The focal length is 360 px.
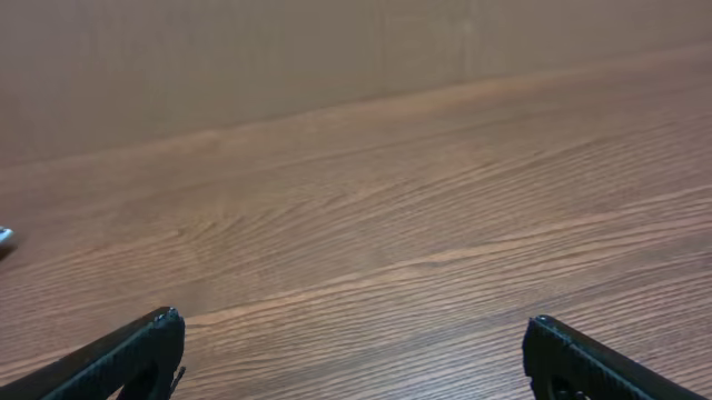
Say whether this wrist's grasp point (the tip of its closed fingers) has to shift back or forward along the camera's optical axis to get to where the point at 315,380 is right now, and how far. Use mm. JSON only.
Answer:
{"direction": "forward", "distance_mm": 148}

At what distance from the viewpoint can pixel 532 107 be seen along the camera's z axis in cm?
55.2

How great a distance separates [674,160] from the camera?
0.409 m

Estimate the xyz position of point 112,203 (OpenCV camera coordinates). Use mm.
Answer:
(-297, 4, 435)

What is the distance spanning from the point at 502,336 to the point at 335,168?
0.908 feet

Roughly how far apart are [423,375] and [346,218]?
0.177m

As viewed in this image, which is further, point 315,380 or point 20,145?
point 20,145

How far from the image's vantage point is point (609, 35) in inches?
26.59

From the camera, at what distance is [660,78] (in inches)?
23.57

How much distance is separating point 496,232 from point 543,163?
0.142 meters

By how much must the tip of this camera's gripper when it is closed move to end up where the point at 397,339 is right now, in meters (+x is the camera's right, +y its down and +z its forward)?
(0.030, 0.067, 0.168)

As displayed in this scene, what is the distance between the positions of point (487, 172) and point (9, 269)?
513 mm

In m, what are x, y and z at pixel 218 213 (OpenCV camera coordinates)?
(-0.155, 0.014, 0.401)

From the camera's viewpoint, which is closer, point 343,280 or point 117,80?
point 343,280

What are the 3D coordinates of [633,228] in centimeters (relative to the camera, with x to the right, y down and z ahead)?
(25.5, 2.5, 33.1)

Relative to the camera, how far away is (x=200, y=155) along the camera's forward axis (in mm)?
516

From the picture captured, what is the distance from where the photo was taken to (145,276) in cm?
33.5

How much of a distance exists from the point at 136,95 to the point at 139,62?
0.158 feet

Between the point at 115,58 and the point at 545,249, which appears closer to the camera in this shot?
the point at 545,249

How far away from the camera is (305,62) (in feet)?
1.856

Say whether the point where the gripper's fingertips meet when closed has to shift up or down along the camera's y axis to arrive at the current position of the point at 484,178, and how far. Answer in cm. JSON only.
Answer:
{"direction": "up", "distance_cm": 6.0}

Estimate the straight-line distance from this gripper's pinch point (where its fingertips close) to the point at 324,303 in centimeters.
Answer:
20.6

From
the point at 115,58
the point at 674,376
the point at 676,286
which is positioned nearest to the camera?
the point at 674,376

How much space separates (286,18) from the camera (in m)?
0.524

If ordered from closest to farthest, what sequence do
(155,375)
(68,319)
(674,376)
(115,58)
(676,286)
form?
1. (155,375)
2. (674,376)
3. (676,286)
4. (68,319)
5. (115,58)

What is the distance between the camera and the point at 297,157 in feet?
1.596

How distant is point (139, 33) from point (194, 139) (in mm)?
156
